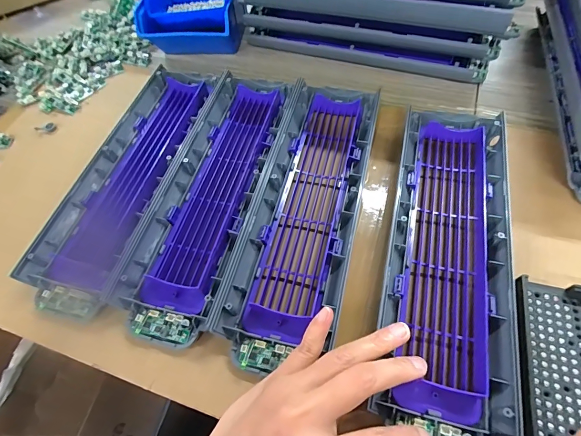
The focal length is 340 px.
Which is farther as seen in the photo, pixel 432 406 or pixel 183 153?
pixel 183 153

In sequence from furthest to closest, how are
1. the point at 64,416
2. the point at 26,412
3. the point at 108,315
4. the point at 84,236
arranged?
1. the point at 64,416
2. the point at 26,412
3. the point at 84,236
4. the point at 108,315

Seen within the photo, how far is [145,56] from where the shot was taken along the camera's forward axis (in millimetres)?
466

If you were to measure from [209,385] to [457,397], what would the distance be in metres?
0.165

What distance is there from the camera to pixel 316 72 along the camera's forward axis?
43.2 cm

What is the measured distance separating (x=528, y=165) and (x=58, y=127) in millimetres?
499

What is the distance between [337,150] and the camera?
33.7 centimetres

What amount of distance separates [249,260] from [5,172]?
329 millimetres

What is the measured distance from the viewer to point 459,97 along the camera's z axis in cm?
38.6

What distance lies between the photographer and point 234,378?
24.3 centimetres

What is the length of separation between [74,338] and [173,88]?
10.87 inches

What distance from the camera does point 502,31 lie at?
1.073ft

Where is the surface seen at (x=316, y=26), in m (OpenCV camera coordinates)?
(0.030, -0.223, 0.400)

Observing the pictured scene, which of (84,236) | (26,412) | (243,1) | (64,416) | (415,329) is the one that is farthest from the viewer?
(64,416)

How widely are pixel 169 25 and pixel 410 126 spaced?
316mm

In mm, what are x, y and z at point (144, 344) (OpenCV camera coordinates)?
(-109, 94, 257)

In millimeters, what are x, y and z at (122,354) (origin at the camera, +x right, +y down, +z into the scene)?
(-125, 102, 257)

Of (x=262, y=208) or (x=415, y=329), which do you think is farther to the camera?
(x=262, y=208)

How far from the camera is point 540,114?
357 mm

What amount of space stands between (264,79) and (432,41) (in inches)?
7.36

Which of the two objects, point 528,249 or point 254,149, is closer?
point 528,249

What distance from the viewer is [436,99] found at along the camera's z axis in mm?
385

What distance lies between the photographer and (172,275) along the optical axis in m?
0.274
